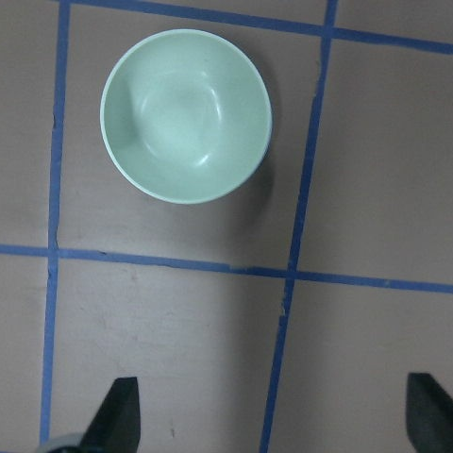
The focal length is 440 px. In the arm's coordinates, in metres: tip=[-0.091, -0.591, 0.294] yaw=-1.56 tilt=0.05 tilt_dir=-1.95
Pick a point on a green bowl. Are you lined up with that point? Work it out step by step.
Green bowl: at (186, 106)
Going straight down, the gripper lands at: (236, 247)
Offset right in the picture ≈ -0.045 m
Offset up in the picture ≈ 0.138 m
Picture right, in the arm's axes = (cos(yaw), sin(yaw)) = (cos(-1.56), sin(-1.56)) = (0.011, -1.000)
Picture up, in the arm's axes = (-sin(yaw), cos(yaw)) = (1.000, 0.011)
Move = offset right × picture right + offset up × picture up = -0.045 × (0.011, -1.000) + 0.138 × (1.000, 0.011) = (0.138, 0.047) m
Goal = tip + move = (-0.091, -0.591) + (0.138, 0.047) = (0.047, -0.544) m
Length of the move = √(0.138² + 0.047²) = 0.146 m
Lined up (within 0.02 m)? 0.146 ≥ 0.02, so no
